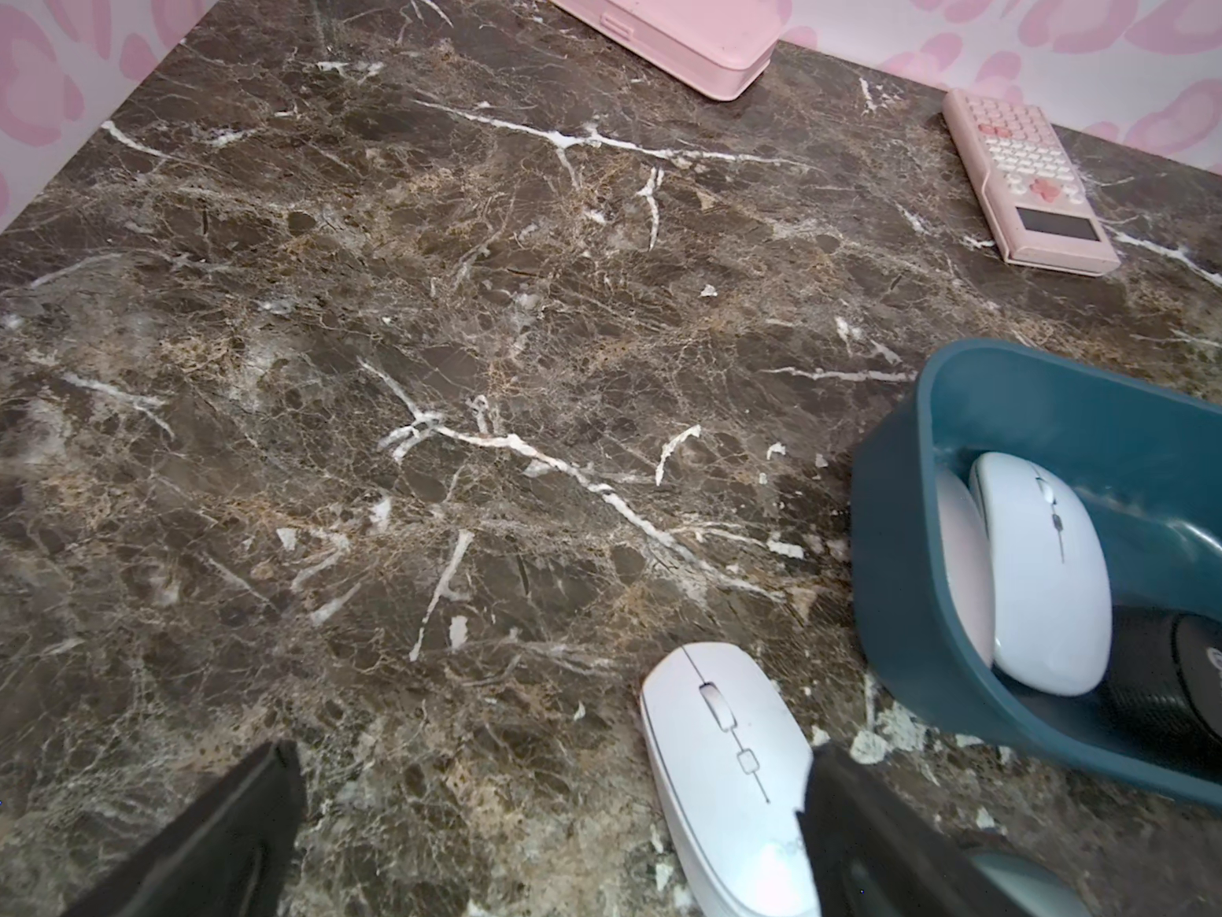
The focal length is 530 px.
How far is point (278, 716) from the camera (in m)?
0.199
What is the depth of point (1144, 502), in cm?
28.4
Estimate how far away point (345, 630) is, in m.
0.214
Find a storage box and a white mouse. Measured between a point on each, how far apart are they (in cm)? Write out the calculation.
Storage box: pixel (1039, 415), depth ≈ 26.1 cm
White mouse: pixel (1045, 542), depth ≈ 24.2 cm
Difference in the image plane ≈ 5.9 cm
Depth difference = 26.1 - 24.2 = 1.9 cm
Total distance = √(difference in the image plane² + depth difference²) = √(5.9² + 1.9²) = 6.2 cm
